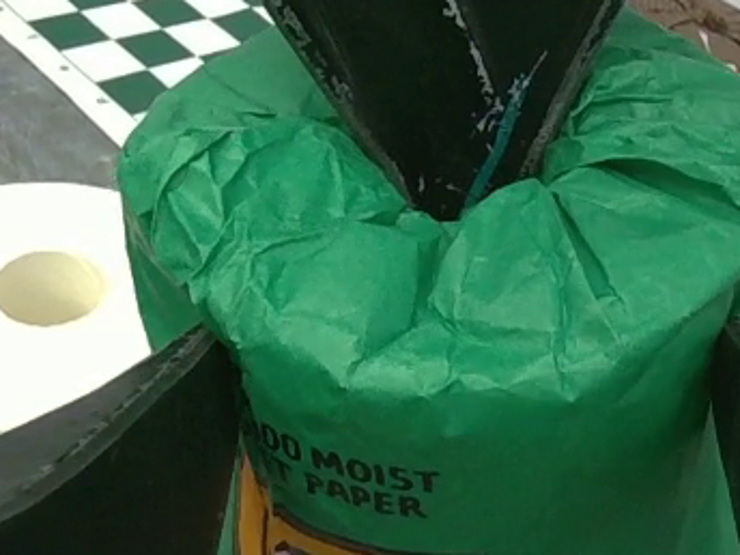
When you look at this photo, can you tell me which of the two, pixel <500, 261> or pixel <54, 123>, is positioned farther away from the camera that took it?
[A] pixel <500, 261> [B] pixel <54, 123>
B

Estimate the real-world distance between pixel <54, 123> and pixel <433, 360>.
[A] 31.6 in [B] 18.4 in [C] 54.3 in [D] 10.7 in
B

Okay, pixel <173, 72> versus pixel <575, 145>: which one's closer to the camera?
[A] pixel <173, 72> [B] pixel <575, 145>
B

Compare pixel <239, 515> with pixel <433, 360>: which one is closer to the camera?
[A] pixel <433, 360> [B] pixel <239, 515>
A

What distance separates pixel <575, 145> from pixel <360, 151>?
[A] 1.3 in [B] 0.4 in [C] 0.7 in [D] 0.2 in
A

Camera distance of pixel <360, 151>?
[A] 9.7 in [B] 5.8 in
B

Not the pixel distance, the real one: how far is pixel <173, 72> from pixel <500, 261>?
[A] 20.1 in [B] 40.6 in
A

